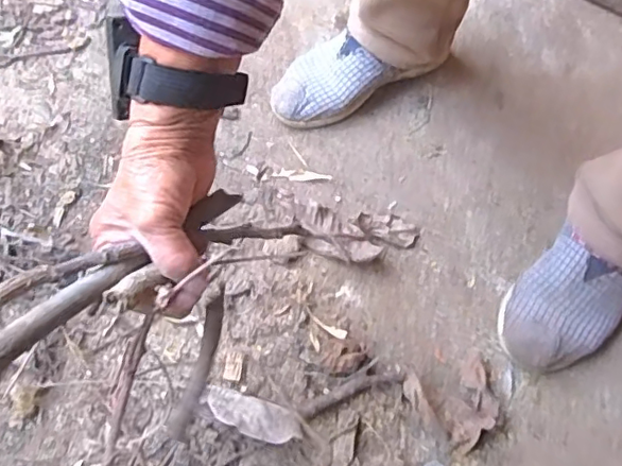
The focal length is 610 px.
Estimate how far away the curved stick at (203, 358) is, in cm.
42.2
